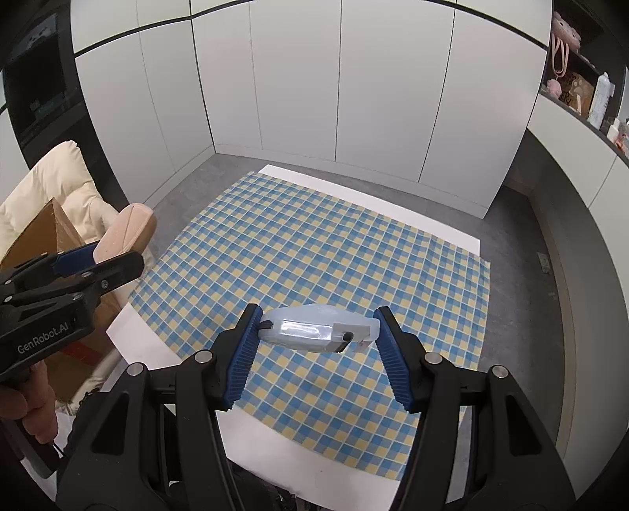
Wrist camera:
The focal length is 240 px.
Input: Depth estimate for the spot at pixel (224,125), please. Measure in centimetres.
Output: 135.7 cm
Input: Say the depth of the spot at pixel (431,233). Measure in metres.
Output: 0.446 m
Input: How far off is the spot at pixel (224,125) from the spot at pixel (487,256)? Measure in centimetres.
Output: 171.9 cm
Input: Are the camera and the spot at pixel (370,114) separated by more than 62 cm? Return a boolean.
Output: true
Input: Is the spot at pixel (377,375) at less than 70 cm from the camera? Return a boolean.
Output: true
